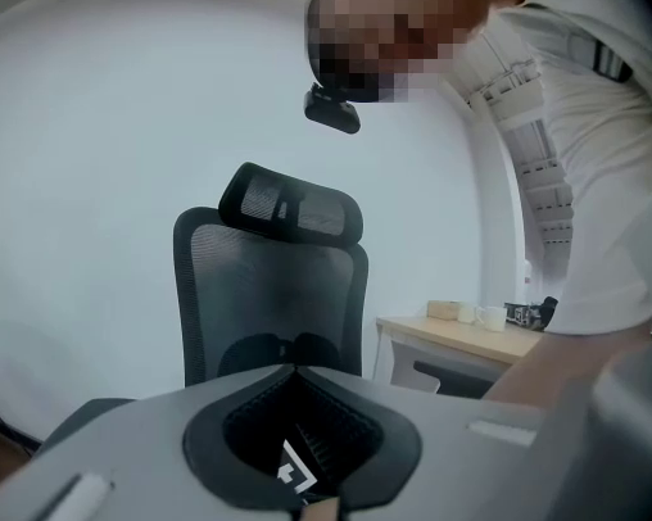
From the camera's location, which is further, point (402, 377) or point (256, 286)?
point (402, 377)

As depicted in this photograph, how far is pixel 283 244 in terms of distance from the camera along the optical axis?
45.7 centimetres

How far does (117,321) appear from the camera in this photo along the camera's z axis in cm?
31.7

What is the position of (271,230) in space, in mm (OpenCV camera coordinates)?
(-126, -72, 439)

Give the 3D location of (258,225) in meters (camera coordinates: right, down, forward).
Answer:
(-0.150, -0.082, 0.417)

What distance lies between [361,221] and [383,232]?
27.1cm

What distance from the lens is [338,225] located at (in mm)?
495

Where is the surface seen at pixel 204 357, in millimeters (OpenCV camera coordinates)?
(-236, 192, 308)

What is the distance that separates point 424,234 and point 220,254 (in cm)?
83.3

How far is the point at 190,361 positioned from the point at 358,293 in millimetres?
440

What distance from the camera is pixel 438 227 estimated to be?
0.911m

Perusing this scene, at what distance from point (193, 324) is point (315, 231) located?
1.151 feet

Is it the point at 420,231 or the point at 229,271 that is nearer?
the point at 229,271

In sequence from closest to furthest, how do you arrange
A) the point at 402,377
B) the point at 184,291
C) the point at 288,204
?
the point at 184,291 < the point at 288,204 < the point at 402,377

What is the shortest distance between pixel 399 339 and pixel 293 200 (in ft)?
1.902

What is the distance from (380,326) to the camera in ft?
2.319

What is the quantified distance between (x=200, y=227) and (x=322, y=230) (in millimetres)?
287

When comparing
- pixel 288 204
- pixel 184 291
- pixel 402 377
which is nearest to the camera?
pixel 184 291

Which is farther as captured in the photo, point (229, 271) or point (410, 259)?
point (410, 259)

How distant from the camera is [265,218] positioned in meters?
0.422

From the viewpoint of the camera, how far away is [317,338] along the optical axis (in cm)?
46.4

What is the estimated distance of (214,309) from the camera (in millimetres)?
346

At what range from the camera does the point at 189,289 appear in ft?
1.059
